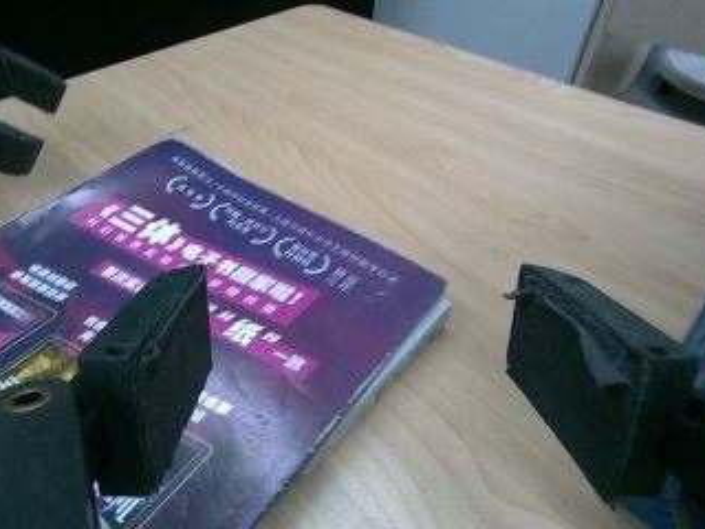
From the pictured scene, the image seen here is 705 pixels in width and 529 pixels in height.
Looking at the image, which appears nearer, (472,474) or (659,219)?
(472,474)

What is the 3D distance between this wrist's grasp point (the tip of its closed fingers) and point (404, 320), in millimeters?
89

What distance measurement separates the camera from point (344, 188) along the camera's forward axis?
0.30m

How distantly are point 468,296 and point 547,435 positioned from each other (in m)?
0.07

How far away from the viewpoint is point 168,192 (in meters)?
0.25

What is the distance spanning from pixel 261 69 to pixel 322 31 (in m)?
0.11

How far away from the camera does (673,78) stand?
1620mm

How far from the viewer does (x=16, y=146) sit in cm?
22.4

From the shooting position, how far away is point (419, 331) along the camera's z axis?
0.669ft

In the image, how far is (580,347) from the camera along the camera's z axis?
7.8cm

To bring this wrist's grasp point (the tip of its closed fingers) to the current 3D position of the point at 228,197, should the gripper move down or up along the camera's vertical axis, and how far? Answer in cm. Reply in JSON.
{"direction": "up", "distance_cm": 4.2}

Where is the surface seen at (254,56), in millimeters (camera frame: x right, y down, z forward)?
(-94, -199, 451)

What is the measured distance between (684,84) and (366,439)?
1845 mm

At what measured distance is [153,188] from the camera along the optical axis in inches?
9.88

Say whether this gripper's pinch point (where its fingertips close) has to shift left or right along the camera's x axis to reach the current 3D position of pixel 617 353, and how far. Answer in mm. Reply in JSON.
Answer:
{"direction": "right", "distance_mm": 38}

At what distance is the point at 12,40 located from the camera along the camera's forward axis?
1.10 m

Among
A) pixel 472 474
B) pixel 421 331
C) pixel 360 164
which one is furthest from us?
pixel 360 164

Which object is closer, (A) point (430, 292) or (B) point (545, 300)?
(B) point (545, 300)

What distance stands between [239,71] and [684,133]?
359mm

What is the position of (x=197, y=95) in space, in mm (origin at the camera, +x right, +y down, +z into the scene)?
(-129, -140, 389)

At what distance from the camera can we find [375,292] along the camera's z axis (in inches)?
8.18

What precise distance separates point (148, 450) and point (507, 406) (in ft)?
0.54

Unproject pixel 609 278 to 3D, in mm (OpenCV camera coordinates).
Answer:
(132, 7, 256)

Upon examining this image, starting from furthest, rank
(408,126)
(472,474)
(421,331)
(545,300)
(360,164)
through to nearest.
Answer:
(408,126), (360,164), (421,331), (472,474), (545,300)

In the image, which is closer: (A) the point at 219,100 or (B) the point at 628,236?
(B) the point at 628,236

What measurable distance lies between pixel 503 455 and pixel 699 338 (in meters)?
0.09

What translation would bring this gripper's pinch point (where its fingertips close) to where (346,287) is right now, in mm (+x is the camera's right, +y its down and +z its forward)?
(-4, 4, 96)
